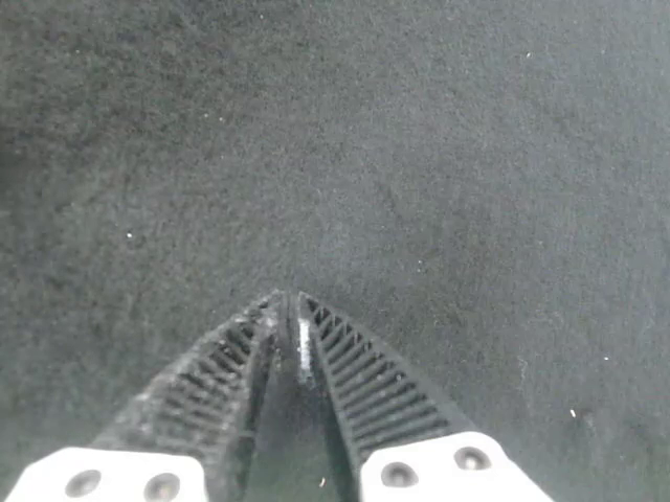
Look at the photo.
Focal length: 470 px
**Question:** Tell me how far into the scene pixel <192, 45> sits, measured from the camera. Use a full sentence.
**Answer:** Measured from the camera, pixel <192, 45> is 0.165 m away.

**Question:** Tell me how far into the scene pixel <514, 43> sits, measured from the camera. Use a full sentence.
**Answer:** Measured from the camera, pixel <514, 43> is 0.216 m away.

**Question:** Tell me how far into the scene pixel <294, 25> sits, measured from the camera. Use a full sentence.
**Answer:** Measured from the camera, pixel <294, 25> is 0.180 m away.

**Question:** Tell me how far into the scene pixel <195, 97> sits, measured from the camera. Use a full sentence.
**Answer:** Measured from the camera, pixel <195, 97> is 0.162 m away.

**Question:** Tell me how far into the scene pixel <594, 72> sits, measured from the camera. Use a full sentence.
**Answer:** Measured from the camera, pixel <594, 72> is 0.230 m away.

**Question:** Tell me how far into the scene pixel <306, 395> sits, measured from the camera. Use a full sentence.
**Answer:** Measured from the camera, pixel <306, 395> is 0.143 m away.

